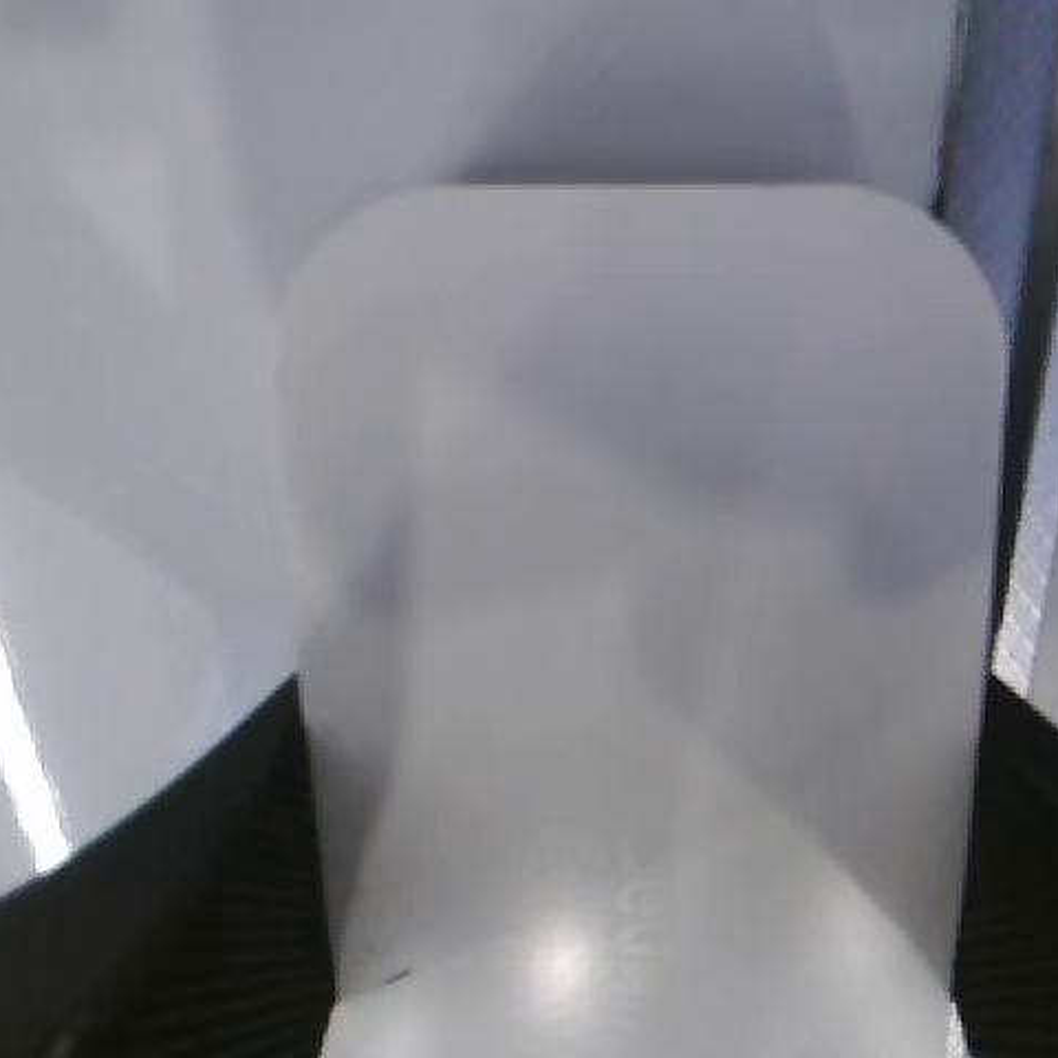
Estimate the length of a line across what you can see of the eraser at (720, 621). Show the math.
Real size ≈ 6.1 cm
Endpoints: (303, 621), (986, 621)
Size in pixels = 986 − 303 = 683 px
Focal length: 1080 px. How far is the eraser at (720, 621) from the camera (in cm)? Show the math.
Distance from the camera = focal length × real size ÷ size in pixels = 1080 × 6.1 ÷ 683 = 9.6 cm
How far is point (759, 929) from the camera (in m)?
0.102
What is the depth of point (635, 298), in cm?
9.2
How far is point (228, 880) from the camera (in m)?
0.081
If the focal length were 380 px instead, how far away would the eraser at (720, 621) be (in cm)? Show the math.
Distance from the camera = focal length × real size ÷ size in pixels = 380 × 6.1 ÷ 683 = 3.4 cm
